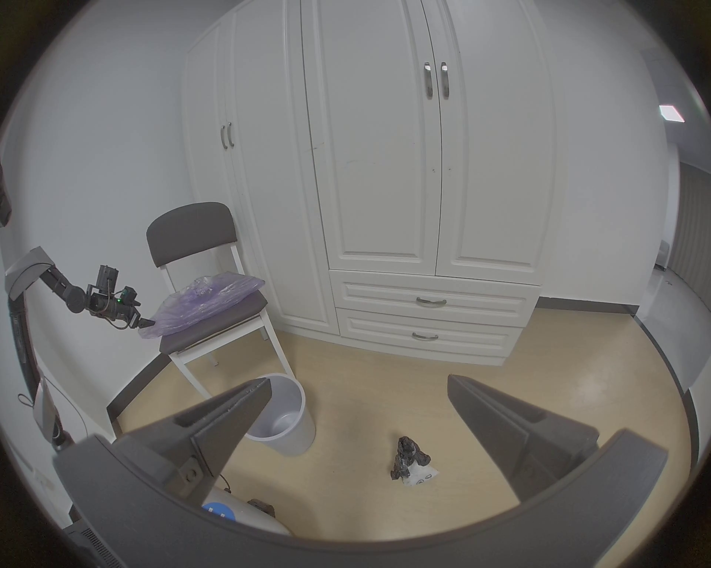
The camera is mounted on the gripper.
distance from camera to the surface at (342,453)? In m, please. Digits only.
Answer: 0.519
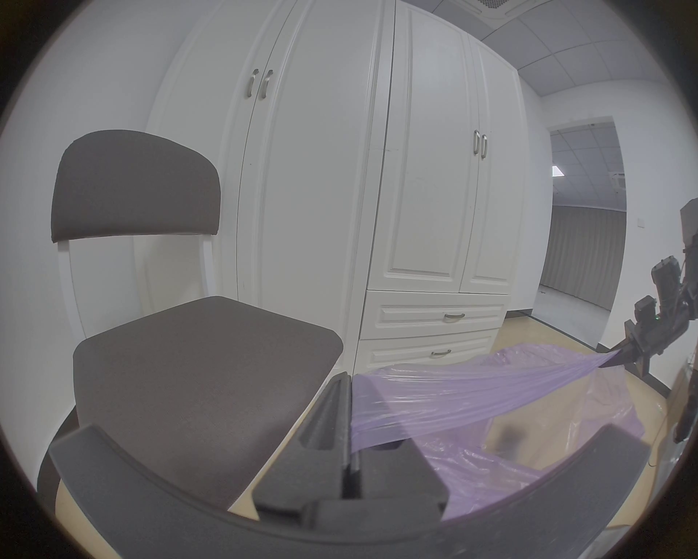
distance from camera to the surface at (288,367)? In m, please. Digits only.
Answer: 0.229
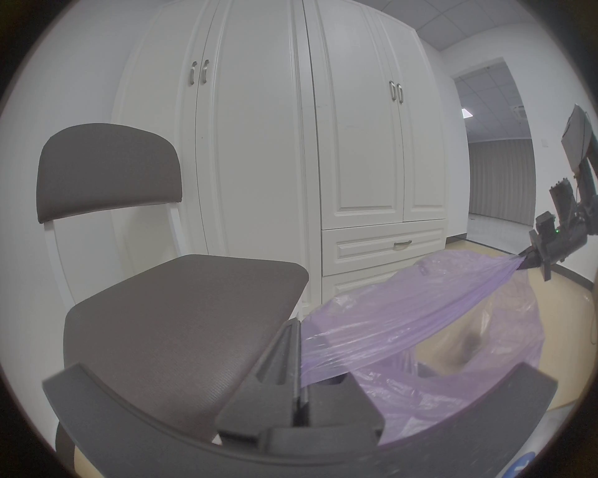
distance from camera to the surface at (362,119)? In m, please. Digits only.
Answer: 0.499
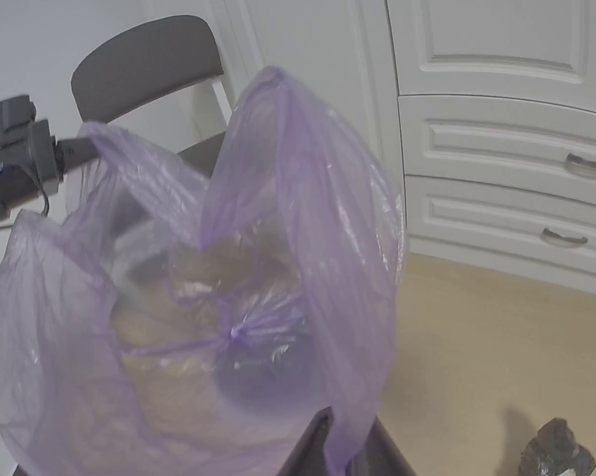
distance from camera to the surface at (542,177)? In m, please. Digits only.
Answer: 0.367
